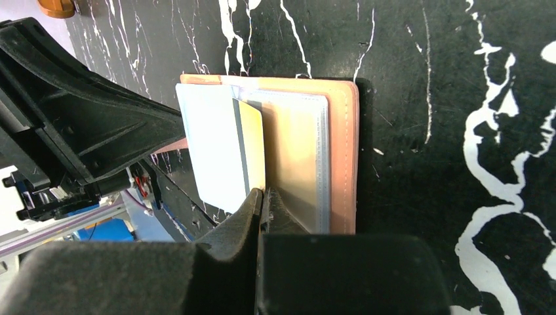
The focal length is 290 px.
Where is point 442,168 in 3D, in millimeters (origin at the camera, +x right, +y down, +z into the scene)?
(55, 3, 94)

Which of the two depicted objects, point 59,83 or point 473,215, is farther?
point 59,83

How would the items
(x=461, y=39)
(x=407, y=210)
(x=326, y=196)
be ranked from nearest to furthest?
(x=461, y=39)
(x=407, y=210)
(x=326, y=196)

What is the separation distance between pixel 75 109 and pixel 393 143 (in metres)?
0.188

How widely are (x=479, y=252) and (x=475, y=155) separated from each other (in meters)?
0.034

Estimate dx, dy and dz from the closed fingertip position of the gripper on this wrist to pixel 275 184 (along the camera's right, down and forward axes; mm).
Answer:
(6, -5, 8)

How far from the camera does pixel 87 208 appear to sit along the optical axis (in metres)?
0.417

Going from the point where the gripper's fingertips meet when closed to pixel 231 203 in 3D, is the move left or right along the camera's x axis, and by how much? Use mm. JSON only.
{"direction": "left", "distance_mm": 26}

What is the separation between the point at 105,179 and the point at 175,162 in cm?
19.9

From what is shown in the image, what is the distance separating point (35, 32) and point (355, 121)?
0.199 meters

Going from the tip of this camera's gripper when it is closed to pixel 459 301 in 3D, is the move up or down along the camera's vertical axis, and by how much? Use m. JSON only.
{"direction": "down", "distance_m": 0.035}

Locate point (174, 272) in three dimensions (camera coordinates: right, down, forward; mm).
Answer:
(-12, 13, 32)

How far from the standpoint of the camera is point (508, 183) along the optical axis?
0.081 m

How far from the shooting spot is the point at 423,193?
0.103m

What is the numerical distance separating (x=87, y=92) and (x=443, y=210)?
0.200m

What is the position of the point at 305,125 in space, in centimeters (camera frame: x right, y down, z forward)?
(1.2, -1.6, 12.8)

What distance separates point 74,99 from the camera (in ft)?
0.575

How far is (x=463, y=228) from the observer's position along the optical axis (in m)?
0.095

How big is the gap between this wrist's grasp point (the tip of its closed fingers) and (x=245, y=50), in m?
0.077

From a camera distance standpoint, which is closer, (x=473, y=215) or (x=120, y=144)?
(x=473, y=215)

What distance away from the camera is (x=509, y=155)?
3.11 inches

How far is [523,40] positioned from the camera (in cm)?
6.9

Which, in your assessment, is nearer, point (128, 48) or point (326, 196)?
point (326, 196)

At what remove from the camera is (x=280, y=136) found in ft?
0.468

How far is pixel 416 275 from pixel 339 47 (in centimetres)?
9.6

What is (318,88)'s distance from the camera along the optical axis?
11.7 centimetres

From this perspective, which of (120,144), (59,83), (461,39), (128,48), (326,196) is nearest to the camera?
(461,39)
